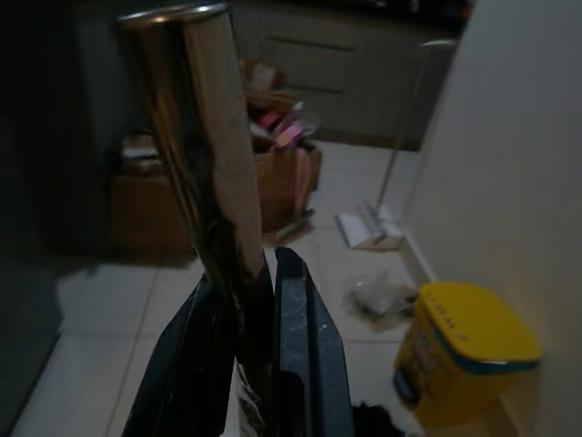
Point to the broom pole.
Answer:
(195, 155)

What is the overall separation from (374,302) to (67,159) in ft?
2.96

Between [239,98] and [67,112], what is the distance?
985mm

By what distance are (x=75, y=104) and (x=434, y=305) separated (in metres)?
0.94

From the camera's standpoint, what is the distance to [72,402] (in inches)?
32.67

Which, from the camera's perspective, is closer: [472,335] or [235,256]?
[235,256]

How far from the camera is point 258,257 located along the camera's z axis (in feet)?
0.24

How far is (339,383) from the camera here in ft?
0.21

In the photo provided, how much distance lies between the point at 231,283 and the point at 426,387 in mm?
900

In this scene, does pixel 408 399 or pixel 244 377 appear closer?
pixel 244 377

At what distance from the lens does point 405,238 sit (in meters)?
1.33

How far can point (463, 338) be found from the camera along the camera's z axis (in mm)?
737

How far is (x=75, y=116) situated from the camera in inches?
34.34

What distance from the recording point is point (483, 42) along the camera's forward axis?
37.57 inches

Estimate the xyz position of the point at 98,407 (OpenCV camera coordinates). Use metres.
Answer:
(-0.440, 0.436, 0.827)

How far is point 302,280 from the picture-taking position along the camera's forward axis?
0.266 ft

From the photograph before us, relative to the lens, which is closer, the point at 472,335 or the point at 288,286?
the point at 288,286

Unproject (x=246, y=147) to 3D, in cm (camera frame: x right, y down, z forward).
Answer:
(-0.8, -1.2, 6.4)
